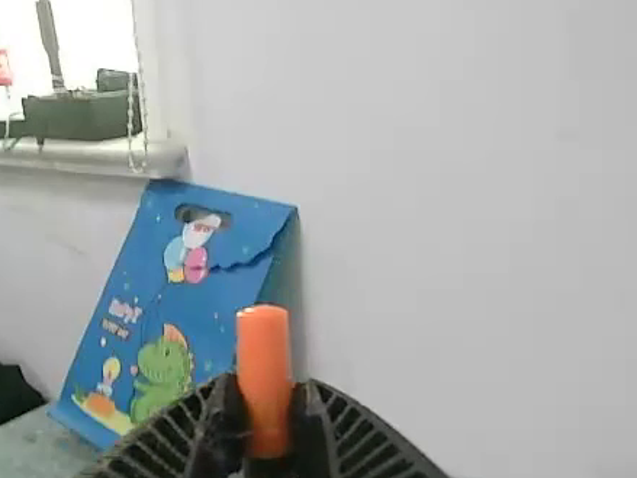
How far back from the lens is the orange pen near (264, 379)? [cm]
about 12.5 cm
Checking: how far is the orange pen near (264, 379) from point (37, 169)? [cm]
about 76.3 cm
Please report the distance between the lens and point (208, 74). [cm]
about 59.6 cm
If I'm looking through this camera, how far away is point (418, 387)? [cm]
about 53.4 cm
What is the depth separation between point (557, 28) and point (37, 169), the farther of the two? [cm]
about 38.9 cm
